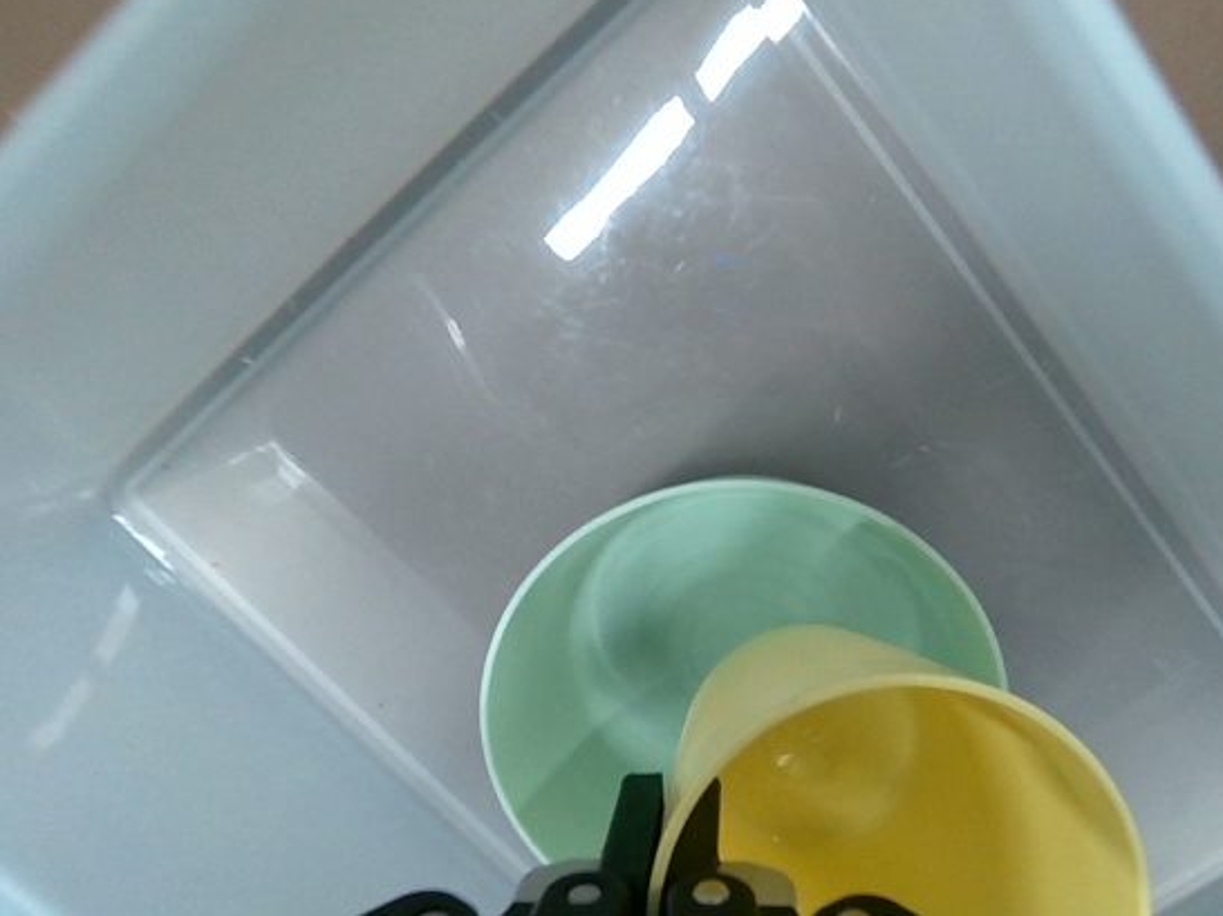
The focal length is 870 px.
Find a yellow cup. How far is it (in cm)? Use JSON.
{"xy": [879, 773], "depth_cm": 21.5}
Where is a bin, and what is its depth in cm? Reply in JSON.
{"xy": [406, 263], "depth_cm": 21.3}
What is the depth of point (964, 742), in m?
0.194
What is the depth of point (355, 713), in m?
0.252
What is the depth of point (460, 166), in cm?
20.5
